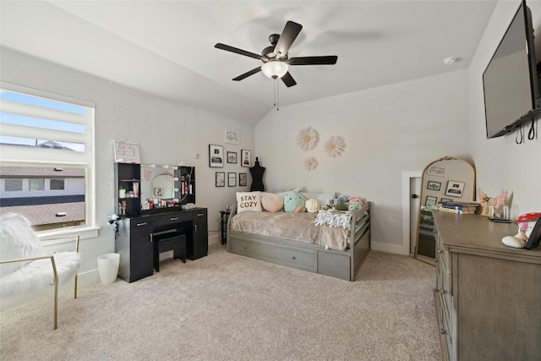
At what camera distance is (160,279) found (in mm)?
2846

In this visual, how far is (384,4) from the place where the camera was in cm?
196

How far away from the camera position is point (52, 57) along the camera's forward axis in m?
2.41

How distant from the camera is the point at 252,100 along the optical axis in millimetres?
4367

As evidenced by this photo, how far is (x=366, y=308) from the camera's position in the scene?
86.5 inches

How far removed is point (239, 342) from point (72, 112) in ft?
9.97

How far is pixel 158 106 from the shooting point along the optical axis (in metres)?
3.51

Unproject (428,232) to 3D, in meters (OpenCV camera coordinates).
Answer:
(2.31, 0.75, 3.37)

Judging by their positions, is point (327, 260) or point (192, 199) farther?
point (192, 199)

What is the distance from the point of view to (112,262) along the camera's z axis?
2.75 m

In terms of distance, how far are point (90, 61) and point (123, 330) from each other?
9.12ft

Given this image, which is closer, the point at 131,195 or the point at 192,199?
the point at 131,195

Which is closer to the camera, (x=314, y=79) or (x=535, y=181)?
(x=535, y=181)

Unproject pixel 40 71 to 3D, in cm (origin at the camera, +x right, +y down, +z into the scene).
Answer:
(-240, -114, 241)

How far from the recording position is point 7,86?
2209mm

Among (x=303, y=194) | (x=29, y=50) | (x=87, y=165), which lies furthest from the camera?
(x=303, y=194)

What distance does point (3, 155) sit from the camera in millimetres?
2236

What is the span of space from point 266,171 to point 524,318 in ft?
14.3

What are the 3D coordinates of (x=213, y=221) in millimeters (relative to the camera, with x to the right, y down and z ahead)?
(-1083, 786, 4387)

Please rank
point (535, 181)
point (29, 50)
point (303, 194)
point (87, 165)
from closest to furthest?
point (535, 181), point (29, 50), point (87, 165), point (303, 194)

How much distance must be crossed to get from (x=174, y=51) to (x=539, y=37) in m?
3.05

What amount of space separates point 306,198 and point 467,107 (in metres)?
2.69

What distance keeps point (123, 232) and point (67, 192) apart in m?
0.77
